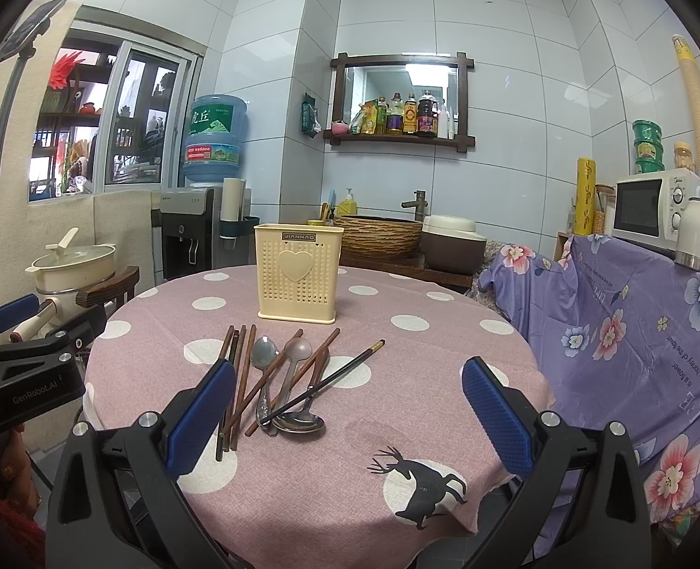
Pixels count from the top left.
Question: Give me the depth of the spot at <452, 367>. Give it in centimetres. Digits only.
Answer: 35.2

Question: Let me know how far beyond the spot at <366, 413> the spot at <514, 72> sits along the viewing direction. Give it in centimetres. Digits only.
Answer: 70.3

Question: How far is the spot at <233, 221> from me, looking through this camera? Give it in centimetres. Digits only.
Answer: 98.4

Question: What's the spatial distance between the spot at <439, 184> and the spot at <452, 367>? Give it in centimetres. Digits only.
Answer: 114.6

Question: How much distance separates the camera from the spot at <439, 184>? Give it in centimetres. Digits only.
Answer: 127.8

